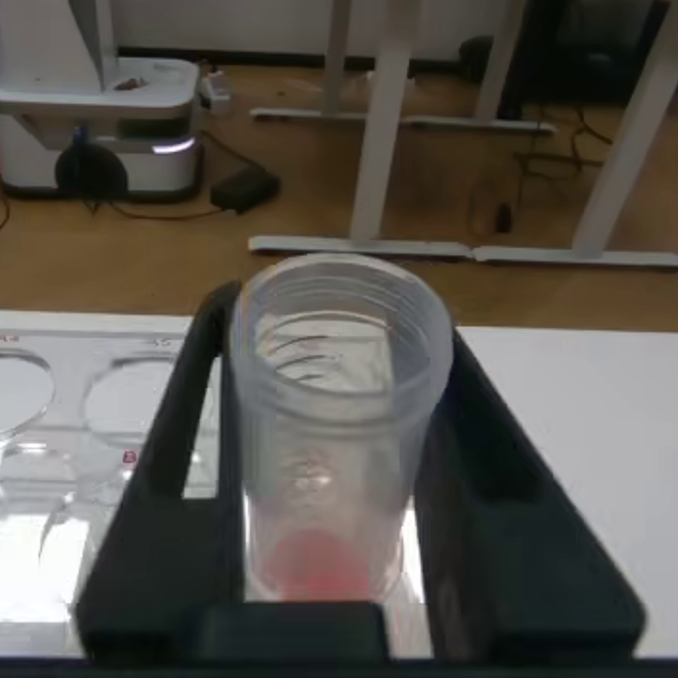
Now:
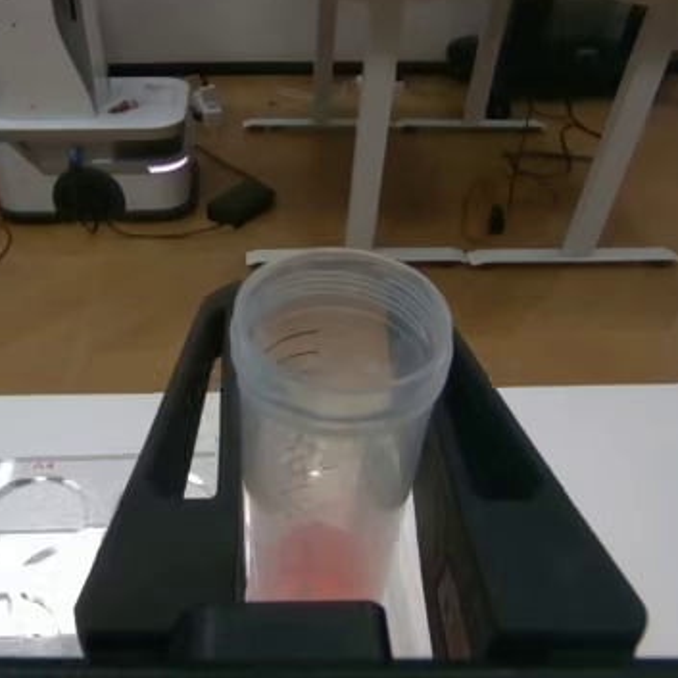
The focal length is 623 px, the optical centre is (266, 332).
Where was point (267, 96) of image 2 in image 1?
[277, 87]
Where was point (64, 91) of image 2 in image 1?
[71, 66]
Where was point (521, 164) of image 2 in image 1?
[531, 165]
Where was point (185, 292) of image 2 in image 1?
[185, 275]
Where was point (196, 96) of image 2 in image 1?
[205, 83]
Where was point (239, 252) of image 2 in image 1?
[241, 237]
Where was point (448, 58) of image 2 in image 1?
[460, 58]
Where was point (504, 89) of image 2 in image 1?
[516, 91]
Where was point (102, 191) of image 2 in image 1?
[105, 169]
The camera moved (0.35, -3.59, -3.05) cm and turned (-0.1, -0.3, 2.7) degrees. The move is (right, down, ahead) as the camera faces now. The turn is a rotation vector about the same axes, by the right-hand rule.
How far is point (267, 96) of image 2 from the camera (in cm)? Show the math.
Same point in image 1: (277, 87)
Lens distortion: small
Without the rotation = (277, 87) rotated by (0.1, 0.3, -2.7) degrees = (269, 85)
Disparity in y = 85 − 96 = -11 px
Pixels from centre = 85 − 332 = -247 px
Depth = (focal length × move down − pixels from centre × move ahead) ÷ disparity = (623 × (-3.59) − (-247) × (-3.05)) ÷ (-11) = (-2236.57 − 753.35) ÷ (-11) = -2989.92 ÷ (-11) = 271.8 cm
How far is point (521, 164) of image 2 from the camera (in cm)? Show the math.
Same point in image 1: (531, 165)
Lens distortion: small
Without the rotation = (531, 165) rotated by (0.1, 0.3, -2.7) degrees = (527, 151)
Disparity in y = 151 − 164 = -13 px
Pixels from centre = 151 − 332 = -181 px
Depth = (focal length × move down − pixels from centre × move ahead) ÷ disparity = (623 × (-3.59) − (-181) × (-3.05)) ÷ (-13) = (-2236.57 − 552.05) ÷ (-13) = -2788.62 ÷ (-13) = 214.5 cm
